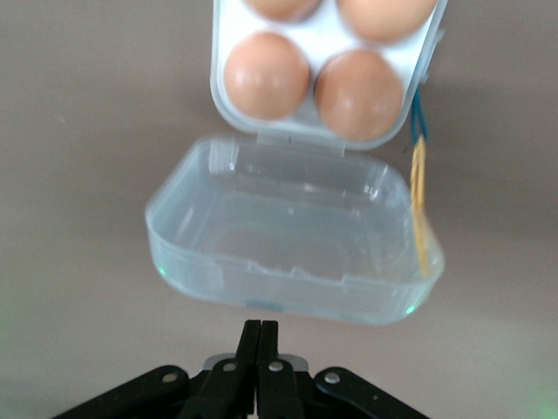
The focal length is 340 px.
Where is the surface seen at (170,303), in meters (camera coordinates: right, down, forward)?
(-0.104, 0.084, 0.314)

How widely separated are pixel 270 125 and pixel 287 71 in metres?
0.034

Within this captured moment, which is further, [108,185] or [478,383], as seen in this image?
[478,383]

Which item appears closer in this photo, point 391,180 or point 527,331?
point 391,180

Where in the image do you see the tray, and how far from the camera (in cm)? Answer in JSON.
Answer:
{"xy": [323, 39], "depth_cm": 16.2}

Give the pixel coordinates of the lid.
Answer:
(288, 230)

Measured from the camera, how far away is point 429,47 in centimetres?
16.3

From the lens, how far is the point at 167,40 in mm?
194

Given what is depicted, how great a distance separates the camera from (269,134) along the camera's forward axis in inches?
7.73

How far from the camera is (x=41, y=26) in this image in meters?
0.194

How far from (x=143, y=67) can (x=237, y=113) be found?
0.247 feet

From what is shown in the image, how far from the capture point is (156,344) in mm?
349

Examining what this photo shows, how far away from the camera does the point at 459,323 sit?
306 mm

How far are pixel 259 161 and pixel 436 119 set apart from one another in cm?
11.1

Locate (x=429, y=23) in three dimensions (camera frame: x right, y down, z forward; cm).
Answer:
(6.9, -8.8, 15.6)

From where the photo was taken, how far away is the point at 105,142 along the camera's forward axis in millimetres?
230

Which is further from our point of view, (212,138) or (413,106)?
(212,138)

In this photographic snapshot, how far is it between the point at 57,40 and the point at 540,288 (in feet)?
1.284

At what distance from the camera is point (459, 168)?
22.4 cm
